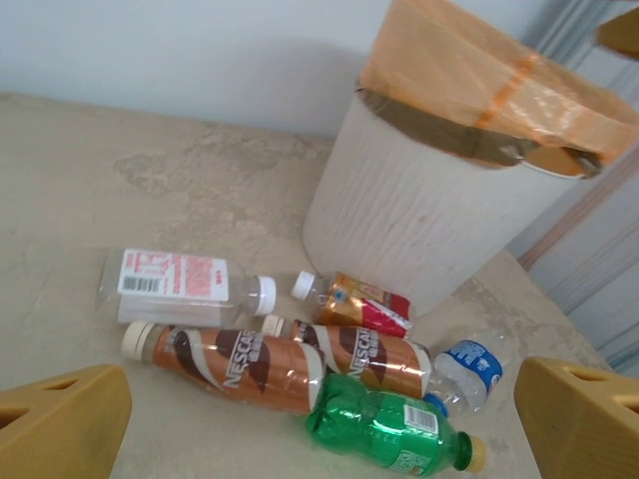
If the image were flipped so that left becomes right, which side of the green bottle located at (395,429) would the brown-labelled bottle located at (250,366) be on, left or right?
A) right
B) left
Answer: A
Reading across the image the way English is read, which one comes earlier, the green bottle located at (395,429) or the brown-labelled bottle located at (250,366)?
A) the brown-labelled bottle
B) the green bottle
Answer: A
